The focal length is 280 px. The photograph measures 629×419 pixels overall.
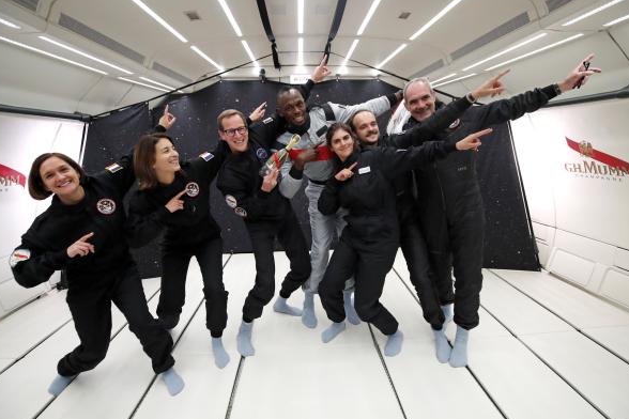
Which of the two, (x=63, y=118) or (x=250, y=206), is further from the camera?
(x=63, y=118)

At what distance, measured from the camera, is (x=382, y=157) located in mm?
2085

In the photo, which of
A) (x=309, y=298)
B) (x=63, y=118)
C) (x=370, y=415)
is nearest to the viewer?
(x=370, y=415)

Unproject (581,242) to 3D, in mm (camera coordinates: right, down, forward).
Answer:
(3112, 381, 3251)

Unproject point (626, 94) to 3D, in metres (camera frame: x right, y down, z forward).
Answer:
(2.73, -1.01, 2.45)

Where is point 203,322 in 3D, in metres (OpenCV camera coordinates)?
(-1.14, 1.17, 2.89)

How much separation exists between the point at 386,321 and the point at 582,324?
6.41 ft

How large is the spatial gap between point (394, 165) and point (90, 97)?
402cm

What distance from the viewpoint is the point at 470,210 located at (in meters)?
2.06

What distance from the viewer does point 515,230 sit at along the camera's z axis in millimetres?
3621

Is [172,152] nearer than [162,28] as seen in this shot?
Yes

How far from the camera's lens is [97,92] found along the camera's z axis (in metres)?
3.63

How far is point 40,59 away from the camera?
8.60 feet

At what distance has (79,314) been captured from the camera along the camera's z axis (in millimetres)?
1923

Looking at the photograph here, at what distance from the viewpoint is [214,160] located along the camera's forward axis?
2.37m

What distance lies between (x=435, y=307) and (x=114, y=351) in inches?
113

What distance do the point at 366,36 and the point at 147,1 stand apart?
2.15m

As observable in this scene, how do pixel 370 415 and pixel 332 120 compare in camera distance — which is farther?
pixel 332 120

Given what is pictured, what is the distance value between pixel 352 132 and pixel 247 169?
89 cm

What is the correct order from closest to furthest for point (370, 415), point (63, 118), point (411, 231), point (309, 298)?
point (370, 415)
point (411, 231)
point (309, 298)
point (63, 118)

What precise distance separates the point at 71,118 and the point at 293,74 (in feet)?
9.93

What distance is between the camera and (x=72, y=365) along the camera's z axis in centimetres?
208

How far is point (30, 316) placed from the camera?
319 cm
